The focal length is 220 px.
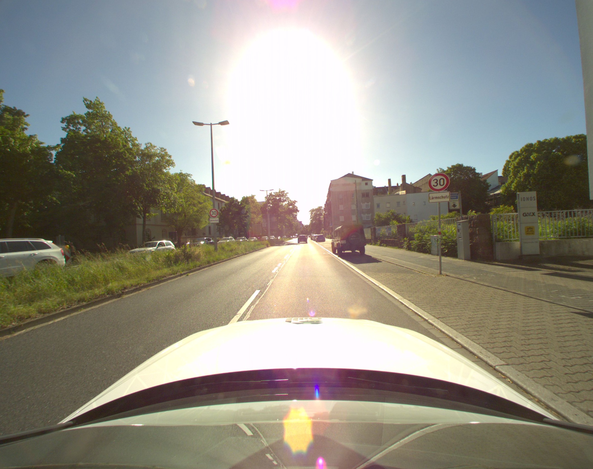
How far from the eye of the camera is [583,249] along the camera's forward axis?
28.7 feet

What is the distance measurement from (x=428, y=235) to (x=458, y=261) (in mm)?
3804

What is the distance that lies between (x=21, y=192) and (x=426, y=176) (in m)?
27.2

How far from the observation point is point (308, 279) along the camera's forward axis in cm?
748

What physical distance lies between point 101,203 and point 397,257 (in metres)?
30.7

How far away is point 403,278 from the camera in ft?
22.6

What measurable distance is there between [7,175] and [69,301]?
2133 cm

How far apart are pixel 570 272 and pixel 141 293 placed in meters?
11.9

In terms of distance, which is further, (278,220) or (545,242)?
(278,220)

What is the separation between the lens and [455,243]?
1072cm

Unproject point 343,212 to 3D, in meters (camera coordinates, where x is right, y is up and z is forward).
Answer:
(13.92, 6.58, 72.73)

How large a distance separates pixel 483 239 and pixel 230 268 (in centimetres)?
1118

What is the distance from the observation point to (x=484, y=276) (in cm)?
629

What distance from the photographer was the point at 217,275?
349 inches

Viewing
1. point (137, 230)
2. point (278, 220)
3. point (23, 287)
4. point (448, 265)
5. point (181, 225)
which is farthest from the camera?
point (278, 220)

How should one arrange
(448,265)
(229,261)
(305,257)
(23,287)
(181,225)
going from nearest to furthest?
(23,287), (448,265), (229,261), (305,257), (181,225)

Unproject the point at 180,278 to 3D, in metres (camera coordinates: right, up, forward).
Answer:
(-4.52, -1.67, 8.32)

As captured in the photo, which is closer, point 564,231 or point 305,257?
point 564,231

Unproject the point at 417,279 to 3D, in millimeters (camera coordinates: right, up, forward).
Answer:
(3480, -1362, 6631)

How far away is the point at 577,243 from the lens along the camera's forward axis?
876cm

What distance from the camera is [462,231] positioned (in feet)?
31.5

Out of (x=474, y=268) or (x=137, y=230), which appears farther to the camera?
(x=137, y=230)

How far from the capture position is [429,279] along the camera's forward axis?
6.51 meters
